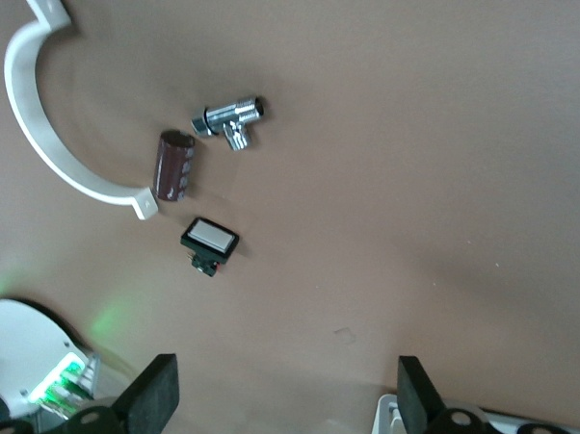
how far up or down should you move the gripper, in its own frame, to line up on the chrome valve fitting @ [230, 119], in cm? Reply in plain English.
Move the gripper 14.2 centimetres up.
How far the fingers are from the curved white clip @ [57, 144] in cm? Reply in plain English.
Estimated at 35.2 centimetres.
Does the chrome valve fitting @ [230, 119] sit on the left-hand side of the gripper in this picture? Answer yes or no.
yes
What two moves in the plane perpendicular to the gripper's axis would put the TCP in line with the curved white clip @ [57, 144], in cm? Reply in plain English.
It's 24.3 centimetres to the left and 13.4 centimetres up.
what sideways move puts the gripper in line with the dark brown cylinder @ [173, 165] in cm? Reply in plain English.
Approximately 11.1 centimetres to the left.
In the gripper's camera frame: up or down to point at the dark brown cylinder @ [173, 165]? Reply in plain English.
Up, in the camera frame.
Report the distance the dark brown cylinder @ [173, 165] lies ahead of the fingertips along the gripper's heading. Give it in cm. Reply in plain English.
17.5 centimetres from the fingertips.
